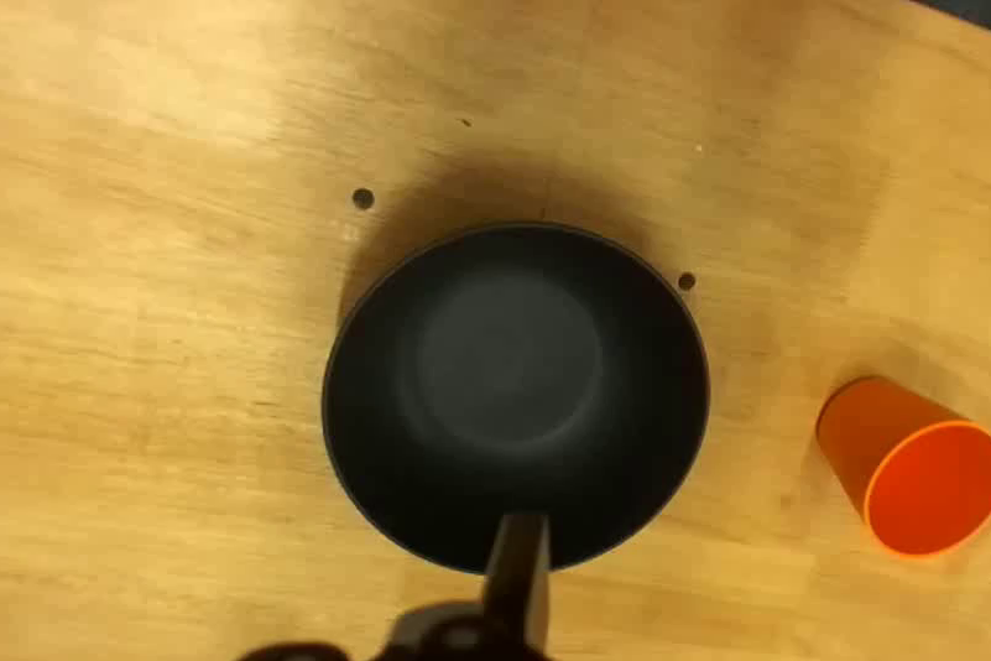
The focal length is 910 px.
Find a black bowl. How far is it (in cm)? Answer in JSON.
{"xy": [511, 373], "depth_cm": 46.5}
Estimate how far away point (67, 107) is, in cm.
37.7
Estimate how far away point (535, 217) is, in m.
0.435
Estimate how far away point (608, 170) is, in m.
0.432
